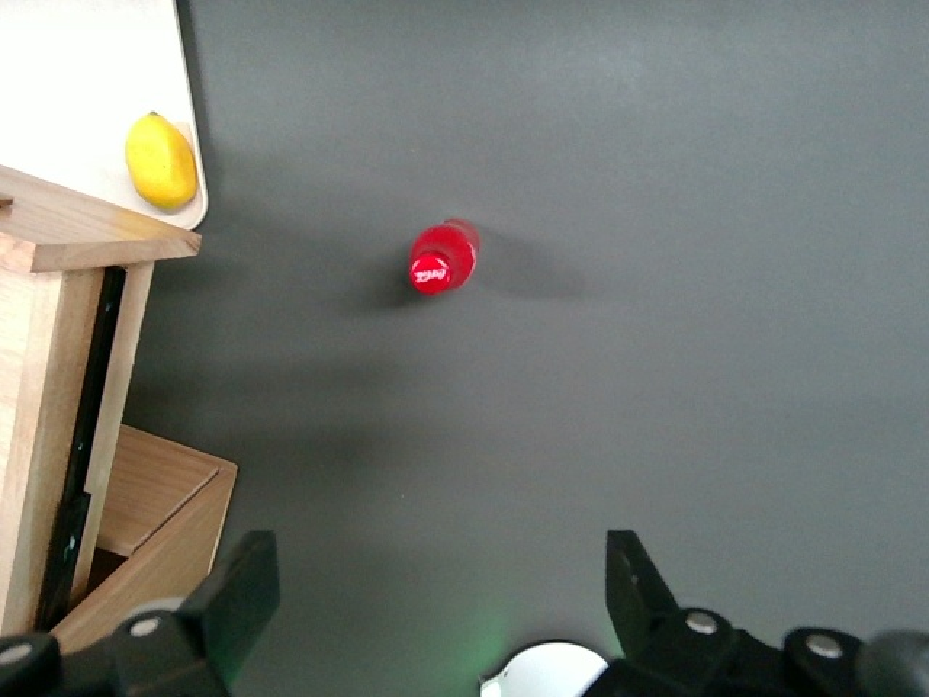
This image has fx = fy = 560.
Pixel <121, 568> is 19 cm above the table.
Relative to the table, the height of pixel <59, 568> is 25 cm.
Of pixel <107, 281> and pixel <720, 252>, pixel <720, 252> is lower.
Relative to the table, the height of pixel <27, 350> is 28 cm.
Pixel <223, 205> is 0 cm above the table.
